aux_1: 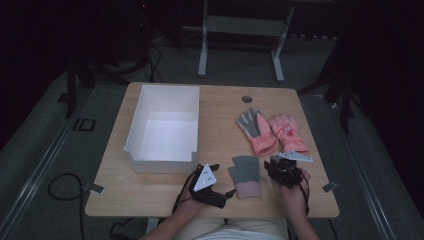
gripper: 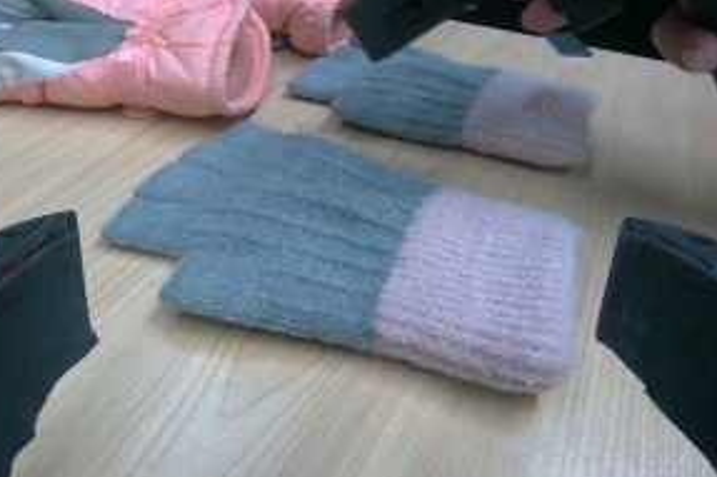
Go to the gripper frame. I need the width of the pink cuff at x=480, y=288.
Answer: About 5.0 cm across.
